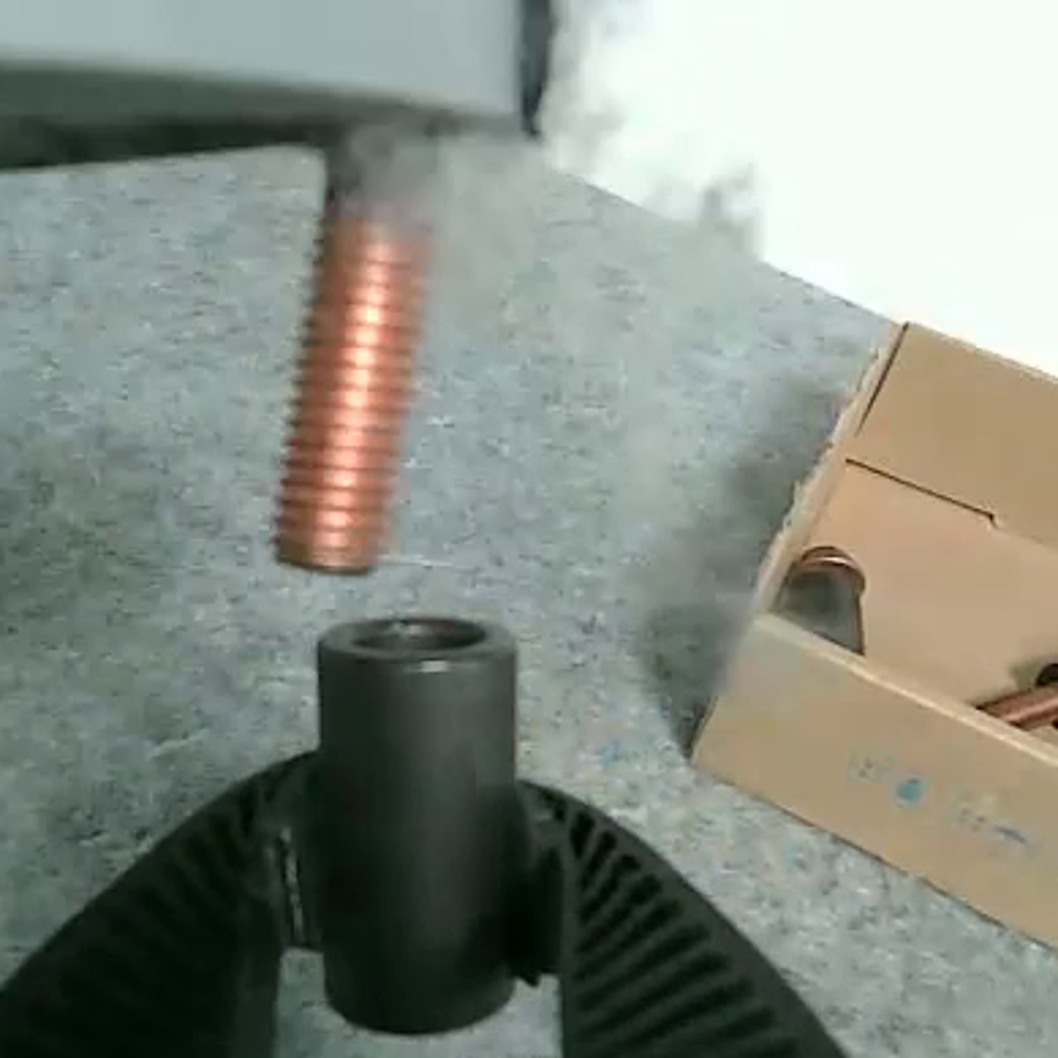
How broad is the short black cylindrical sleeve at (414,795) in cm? about 2.2 cm
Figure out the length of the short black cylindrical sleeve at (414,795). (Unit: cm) about 4.0 cm
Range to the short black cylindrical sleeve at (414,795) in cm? about 11.2 cm
